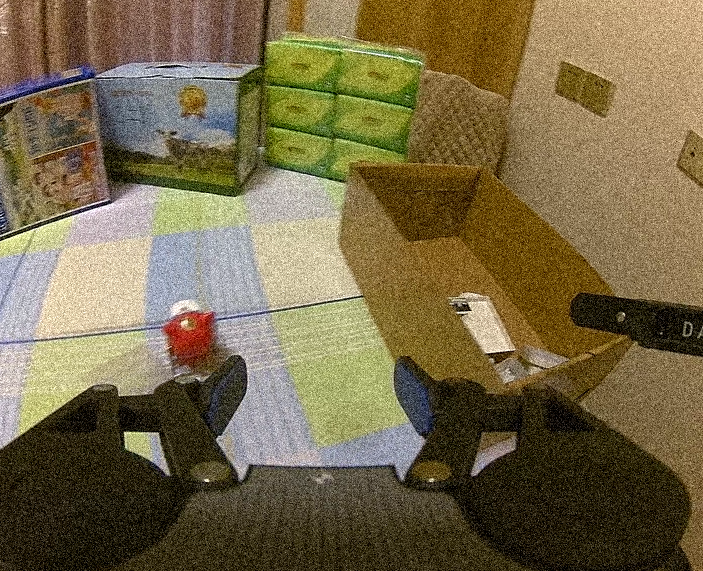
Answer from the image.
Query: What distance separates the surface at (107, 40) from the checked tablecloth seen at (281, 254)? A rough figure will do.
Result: roughly 1277 mm
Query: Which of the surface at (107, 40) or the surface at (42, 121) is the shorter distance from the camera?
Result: the surface at (42, 121)
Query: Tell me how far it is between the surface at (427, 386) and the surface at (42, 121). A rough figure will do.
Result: roughly 581 mm
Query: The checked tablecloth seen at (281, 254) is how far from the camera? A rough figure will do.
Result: roughly 504 mm
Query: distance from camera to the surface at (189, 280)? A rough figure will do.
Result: roughly 440 mm
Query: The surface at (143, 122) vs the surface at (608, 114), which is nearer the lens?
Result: the surface at (143, 122)
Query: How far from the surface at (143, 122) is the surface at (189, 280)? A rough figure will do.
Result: roughly 295 mm
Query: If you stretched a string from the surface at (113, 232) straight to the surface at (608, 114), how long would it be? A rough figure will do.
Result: roughly 1021 mm
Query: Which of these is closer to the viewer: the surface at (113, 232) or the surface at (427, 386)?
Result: the surface at (427, 386)
